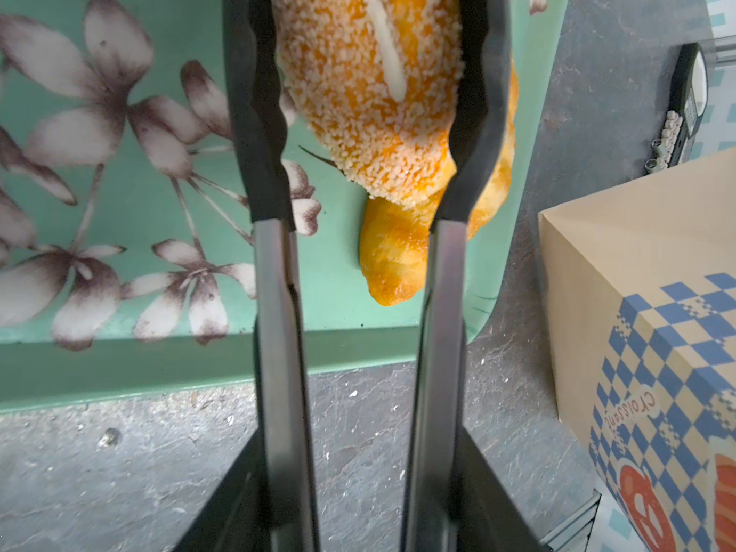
Is the gripper currently to the right of the roll at column 393, row 261, so that it must move left?
A: Yes B: No
B
Could you tell me how far to the left or right the speckled loaf at column 366, row 74 is from the fingers?
Right: 4 mm.
Would the gripper still be short of the speckled loaf at column 366, row 74 after advancing 100 mm in the direction it points?
A: Yes B: No
B
Along the approach vector, what's the offset from the TCP to the roll at column 393, row 261?
A: 81 mm B: 187 mm C: 123 mm
A
